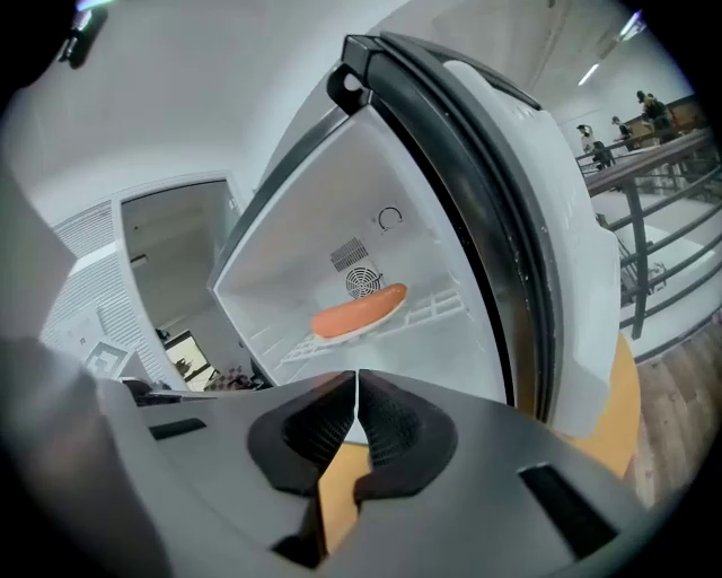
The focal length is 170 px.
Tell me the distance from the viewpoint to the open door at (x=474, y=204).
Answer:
76 millimeters
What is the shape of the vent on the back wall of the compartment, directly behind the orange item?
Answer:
The vent is round.
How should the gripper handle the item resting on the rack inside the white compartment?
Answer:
It should be grasped gently around its middle and lifted clear of the rack without squeezing hard.
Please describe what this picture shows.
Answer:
A wide-angle view over a two-jawed gripper shows an open, white-lined compartment holding a sausage-like item, with a railing and people in the background.
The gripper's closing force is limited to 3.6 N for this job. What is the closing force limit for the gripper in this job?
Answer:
3.6 N
